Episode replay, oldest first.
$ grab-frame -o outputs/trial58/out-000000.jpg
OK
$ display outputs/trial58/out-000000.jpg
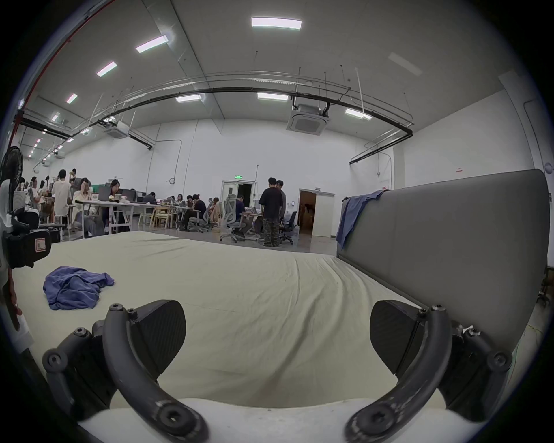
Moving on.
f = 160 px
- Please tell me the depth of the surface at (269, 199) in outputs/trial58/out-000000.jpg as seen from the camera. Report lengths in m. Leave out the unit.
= 3.8
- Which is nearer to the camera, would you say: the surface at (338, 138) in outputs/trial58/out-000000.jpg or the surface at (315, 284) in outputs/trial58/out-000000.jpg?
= surface at (315, 284) in outputs/trial58/out-000000.jpg
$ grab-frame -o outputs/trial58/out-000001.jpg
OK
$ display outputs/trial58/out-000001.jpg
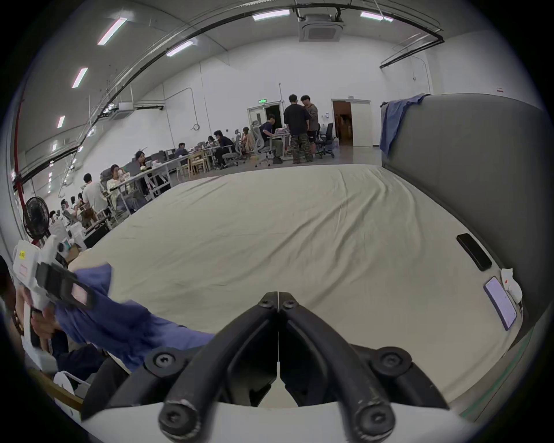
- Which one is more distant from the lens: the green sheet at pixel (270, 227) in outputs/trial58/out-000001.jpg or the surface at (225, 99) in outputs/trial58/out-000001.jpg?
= surface at (225, 99) in outputs/trial58/out-000001.jpg
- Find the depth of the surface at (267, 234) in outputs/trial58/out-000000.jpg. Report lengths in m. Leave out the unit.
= 4.0
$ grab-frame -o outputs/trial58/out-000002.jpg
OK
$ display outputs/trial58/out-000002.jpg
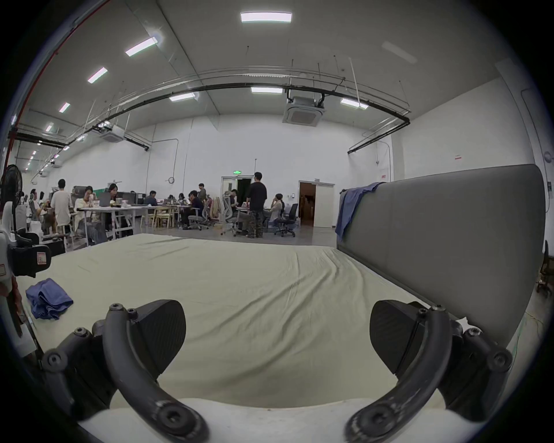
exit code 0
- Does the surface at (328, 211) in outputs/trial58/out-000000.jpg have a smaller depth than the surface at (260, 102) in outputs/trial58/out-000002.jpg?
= no
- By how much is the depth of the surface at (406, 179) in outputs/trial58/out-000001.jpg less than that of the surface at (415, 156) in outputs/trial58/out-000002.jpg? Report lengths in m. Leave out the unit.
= 4.4
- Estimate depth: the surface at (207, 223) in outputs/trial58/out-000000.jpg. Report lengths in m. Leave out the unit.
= 4.9
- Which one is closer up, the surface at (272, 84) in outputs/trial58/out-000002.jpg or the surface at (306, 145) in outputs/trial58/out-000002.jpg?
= surface at (272, 84) in outputs/trial58/out-000002.jpg
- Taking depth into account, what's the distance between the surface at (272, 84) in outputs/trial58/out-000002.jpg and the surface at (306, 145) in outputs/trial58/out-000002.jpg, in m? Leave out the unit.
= 4.3
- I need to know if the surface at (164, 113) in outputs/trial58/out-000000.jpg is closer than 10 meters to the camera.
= yes
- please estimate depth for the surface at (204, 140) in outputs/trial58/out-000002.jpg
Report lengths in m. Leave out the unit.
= 6.8
